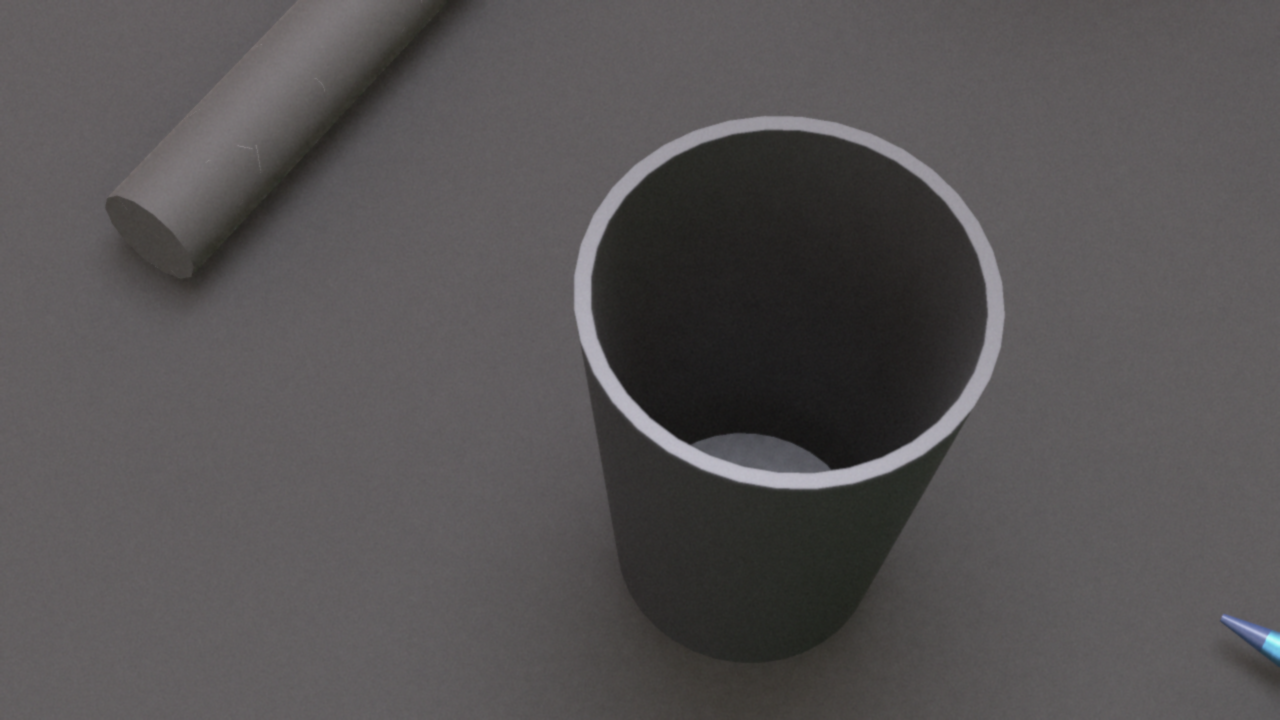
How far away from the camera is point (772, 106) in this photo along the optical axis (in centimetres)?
68.3

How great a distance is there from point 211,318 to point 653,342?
0.370 feet

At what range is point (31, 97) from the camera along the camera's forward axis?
26.58 inches

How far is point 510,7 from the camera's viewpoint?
2.275 feet

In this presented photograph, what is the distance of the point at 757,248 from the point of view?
0.583 meters

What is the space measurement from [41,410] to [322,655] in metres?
0.085

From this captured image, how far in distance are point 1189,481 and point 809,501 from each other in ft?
0.482

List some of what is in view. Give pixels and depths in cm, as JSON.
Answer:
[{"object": "cup", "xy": [778, 365], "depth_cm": 61.5}]

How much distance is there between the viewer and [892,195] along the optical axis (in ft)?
1.834

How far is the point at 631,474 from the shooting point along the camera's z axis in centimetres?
54.8

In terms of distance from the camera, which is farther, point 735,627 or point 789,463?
point 789,463

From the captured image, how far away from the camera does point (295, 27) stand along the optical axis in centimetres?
65.8

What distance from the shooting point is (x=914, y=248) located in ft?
1.850

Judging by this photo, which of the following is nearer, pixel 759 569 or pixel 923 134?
pixel 759 569

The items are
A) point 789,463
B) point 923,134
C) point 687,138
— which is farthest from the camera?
point 923,134

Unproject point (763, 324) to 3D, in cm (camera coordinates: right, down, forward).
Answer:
(2.5, -0.7, 60.4)

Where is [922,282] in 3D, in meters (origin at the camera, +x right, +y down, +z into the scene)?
(0.055, -0.015, 0.567)

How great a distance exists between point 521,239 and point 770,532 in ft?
0.479
